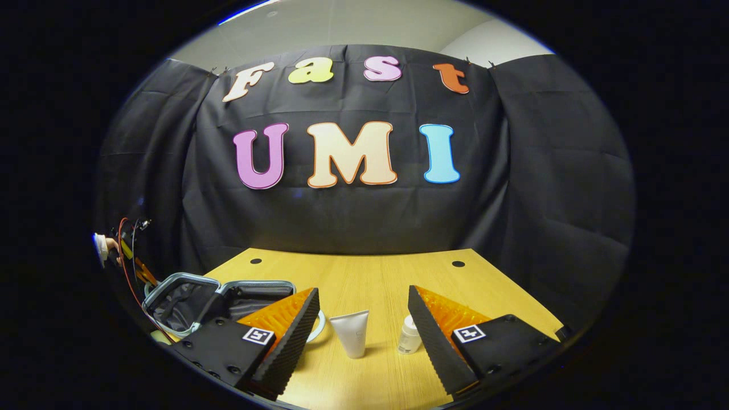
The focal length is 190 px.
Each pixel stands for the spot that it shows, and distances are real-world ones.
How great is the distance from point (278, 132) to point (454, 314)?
0.836 m

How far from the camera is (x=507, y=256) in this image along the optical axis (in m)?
0.745

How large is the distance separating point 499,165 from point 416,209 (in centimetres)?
55.6

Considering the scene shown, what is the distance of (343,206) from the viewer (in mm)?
742

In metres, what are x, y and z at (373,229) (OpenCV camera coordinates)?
(0.041, 0.091, 0.763)

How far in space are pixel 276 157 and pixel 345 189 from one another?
33.8cm

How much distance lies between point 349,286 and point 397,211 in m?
0.389

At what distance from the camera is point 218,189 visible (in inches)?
27.60

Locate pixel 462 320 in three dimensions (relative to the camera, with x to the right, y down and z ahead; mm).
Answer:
(60, 76, 79)

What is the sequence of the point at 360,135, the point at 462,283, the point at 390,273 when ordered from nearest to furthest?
the point at 462,283 < the point at 390,273 < the point at 360,135

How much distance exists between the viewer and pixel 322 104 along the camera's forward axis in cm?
67.4

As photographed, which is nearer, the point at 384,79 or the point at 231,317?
the point at 231,317

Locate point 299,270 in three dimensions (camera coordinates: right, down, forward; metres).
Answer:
(-0.244, 0.259, 0.630)

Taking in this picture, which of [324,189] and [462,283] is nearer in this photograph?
[462,283]

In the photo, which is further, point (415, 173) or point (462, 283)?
point (415, 173)

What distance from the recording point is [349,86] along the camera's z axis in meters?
0.667

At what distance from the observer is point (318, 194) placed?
72.8cm

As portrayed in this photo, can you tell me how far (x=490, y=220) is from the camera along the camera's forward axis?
0.776m

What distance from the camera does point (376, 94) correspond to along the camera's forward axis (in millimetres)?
680

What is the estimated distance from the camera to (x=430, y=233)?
0.775 meters

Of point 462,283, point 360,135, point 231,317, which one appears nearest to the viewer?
point 231,317

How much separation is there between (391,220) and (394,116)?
0.520 m

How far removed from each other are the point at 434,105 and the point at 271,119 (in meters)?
0.769
